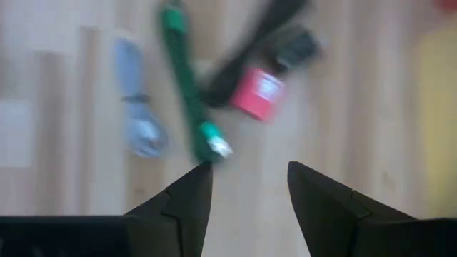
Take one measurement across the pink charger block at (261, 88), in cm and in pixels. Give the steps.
Physical size: about 3.9 cm
Opposite edges: (248, 113), (270, 74)
Size in the image = sqrt((270 - 248)^2 + (113 - 74)^2) = 45 px
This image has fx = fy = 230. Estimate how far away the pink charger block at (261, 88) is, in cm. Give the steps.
Distance = focal length * physical size / size in the image = 230 * 3.9 / 45 = 19.9 cm
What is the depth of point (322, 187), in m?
0.077
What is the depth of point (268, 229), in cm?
24.1
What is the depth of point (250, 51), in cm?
21.7
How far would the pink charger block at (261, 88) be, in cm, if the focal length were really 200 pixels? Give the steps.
Distance = focal length * physical size / size in the image = 200 * 3.9 / 45 = 17.3 cm
